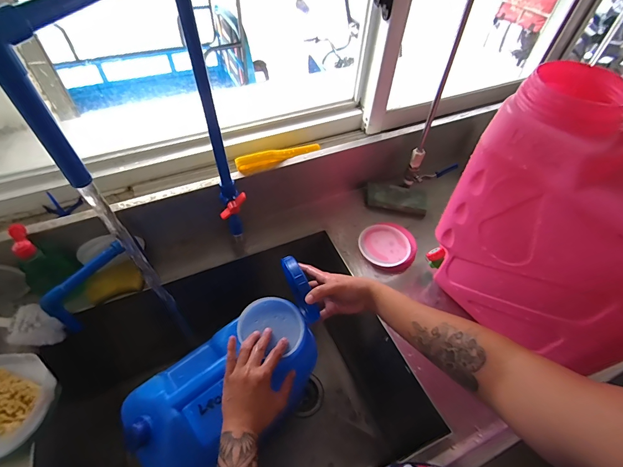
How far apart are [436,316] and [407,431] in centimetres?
52.0

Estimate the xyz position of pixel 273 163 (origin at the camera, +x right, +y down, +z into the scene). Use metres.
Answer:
(-0.082, -0.149, 0.712)

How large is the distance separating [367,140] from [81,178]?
0.612 meters

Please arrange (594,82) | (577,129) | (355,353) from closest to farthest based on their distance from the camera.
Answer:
(577,129)
(594,82)
(355,353)

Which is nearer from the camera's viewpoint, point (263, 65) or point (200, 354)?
point (200, 354)

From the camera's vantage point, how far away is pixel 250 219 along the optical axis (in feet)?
2.731

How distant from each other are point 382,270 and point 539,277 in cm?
30.0

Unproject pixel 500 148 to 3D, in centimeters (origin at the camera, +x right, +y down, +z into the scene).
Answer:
(25.3, -11.5, 45.1)

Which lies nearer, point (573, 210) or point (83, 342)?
point (573, 210)

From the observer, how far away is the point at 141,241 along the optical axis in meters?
0.662

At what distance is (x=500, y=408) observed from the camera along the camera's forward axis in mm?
387

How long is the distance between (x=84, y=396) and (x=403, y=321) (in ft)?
2.374

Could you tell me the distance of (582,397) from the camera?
29.8cm

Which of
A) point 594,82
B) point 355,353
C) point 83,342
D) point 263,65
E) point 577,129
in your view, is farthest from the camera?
point 263,65

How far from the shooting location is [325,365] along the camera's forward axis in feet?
3.086

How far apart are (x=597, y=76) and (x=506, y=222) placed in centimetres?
21.6

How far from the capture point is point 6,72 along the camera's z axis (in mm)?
247

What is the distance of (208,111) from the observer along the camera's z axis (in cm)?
51.9

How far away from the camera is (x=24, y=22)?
0.804 feet

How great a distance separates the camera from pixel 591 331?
45.7 cm

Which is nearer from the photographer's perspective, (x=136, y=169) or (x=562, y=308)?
(x=562, y=308)

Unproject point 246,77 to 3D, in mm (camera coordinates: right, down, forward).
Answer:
(-376, -900, 1911)

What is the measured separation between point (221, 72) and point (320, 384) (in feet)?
6.760
